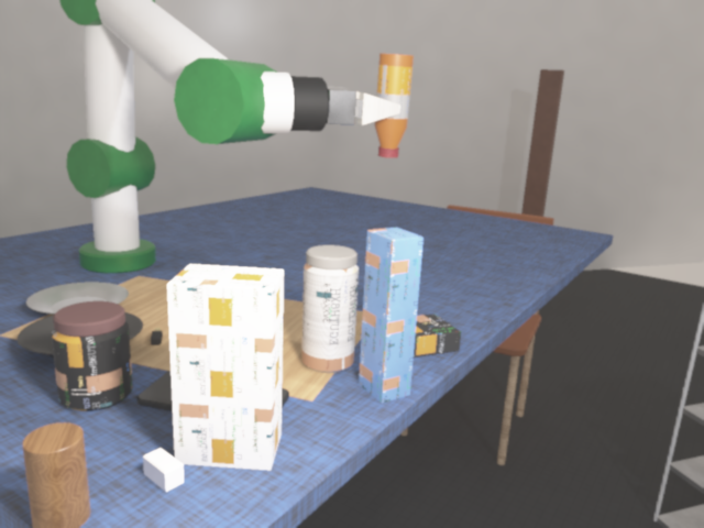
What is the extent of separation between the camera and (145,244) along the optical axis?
112.6 cm

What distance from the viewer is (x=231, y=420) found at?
52.0cm

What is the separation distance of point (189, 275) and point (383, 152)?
418mm

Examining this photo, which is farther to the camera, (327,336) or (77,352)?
(327,336)

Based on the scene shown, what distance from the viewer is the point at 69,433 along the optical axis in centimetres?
44.7

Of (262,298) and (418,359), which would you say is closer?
(262,298)

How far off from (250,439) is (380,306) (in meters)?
0.202

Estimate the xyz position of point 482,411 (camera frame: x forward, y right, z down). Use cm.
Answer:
(246.8, 55.4, 62.9)

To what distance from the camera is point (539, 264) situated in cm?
125.5

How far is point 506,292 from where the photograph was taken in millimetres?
1063

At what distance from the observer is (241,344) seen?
49.8cm

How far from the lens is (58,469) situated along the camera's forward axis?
0.430m

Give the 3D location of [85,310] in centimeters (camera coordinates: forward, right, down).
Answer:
(61.7, -28.3, 5.0)

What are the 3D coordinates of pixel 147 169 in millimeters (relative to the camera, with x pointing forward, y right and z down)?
(1080, -379, -175)

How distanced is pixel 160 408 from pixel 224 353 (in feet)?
0.559

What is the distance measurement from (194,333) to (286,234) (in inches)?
36.06

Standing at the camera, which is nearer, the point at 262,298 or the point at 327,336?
the point at 262,298

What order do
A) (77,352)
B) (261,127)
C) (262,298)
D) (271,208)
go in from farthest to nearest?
(271,208) → (261,127) → (77,352) → (262,298)

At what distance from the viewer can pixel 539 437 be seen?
230.3cm

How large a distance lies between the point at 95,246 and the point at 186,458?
0.679 metres

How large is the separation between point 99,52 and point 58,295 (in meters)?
0.409

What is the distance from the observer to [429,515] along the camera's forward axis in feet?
6.046

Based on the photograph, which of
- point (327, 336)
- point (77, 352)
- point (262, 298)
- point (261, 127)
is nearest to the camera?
point (262, 298)
